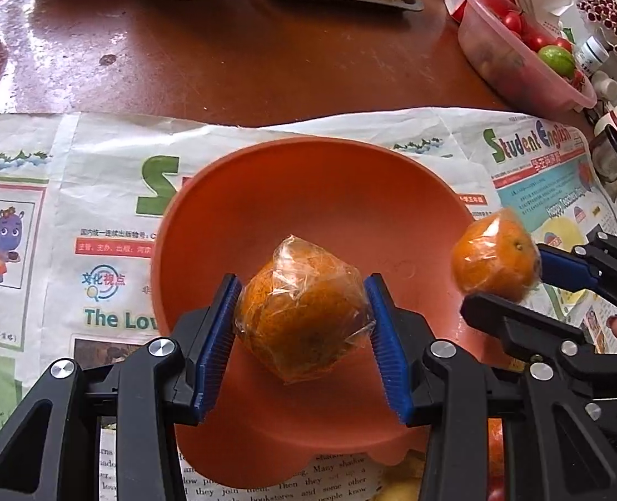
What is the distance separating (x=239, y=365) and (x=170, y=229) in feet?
0.189

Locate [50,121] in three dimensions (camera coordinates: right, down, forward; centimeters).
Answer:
(-13.5, -6.2, 13.2)

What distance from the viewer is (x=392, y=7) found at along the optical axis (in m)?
0.289

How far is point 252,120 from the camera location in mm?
187

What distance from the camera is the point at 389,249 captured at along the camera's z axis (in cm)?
17.3

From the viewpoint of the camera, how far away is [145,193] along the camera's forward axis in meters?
0.143

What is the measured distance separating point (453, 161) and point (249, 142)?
5.68 inches

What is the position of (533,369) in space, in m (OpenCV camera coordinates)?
(0.057, 0.033, 0.070)

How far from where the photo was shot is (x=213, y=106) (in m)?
0.182

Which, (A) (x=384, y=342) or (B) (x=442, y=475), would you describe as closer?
(B) (x=442, y=475)

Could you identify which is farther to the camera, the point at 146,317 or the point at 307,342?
the point at 146,317

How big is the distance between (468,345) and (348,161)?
10.7 cm

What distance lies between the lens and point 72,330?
0.114 meters

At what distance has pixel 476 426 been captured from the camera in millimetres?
58

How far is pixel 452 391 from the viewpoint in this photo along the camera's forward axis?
6.8 cm

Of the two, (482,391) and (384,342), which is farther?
(384,342)

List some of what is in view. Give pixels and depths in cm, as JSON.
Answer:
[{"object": "orange bowl", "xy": [244, 202], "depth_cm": 14.7}, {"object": "tabletop", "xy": [189, 57], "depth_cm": 19.3}]

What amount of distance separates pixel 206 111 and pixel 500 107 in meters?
0.292
